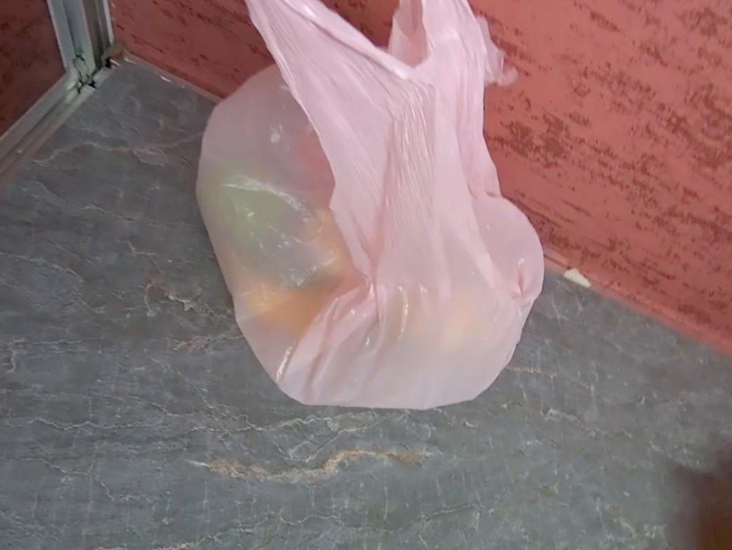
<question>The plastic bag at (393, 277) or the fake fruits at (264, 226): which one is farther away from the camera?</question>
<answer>fake fruits</answer>
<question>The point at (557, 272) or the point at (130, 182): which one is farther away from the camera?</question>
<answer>point at (557, 272)</answer>
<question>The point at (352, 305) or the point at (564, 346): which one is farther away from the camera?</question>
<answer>point at (564, 346)</answer>
